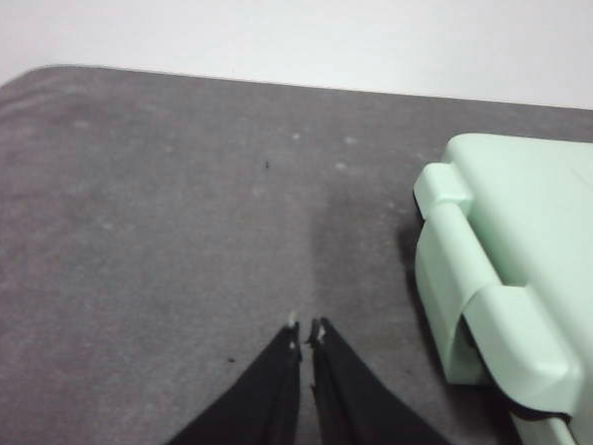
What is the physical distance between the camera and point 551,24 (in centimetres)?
63.9

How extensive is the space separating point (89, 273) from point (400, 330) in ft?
0.667

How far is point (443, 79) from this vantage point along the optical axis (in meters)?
0.688

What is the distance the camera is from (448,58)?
66.9 centimetres

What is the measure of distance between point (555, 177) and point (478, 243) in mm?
83

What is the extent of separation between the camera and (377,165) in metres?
0.475

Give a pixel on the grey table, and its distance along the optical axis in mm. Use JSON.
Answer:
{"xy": [160, 204], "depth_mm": 380}

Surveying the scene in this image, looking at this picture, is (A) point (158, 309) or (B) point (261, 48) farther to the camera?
(B) point (261, 48)

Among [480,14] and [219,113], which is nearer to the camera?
[219,113]

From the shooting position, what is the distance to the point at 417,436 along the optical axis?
0.231ft

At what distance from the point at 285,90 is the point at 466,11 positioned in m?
0.273

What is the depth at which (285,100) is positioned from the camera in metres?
0.628

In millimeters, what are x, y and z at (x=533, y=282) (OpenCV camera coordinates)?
(105, 27, 201)

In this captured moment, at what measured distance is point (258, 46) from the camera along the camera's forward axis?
0.659 m

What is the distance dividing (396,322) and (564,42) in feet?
1.935

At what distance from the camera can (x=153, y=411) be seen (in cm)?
22.3

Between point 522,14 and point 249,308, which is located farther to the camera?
point 522,14

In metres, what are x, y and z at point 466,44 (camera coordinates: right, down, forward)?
(0.246, -0.258, 0.658)
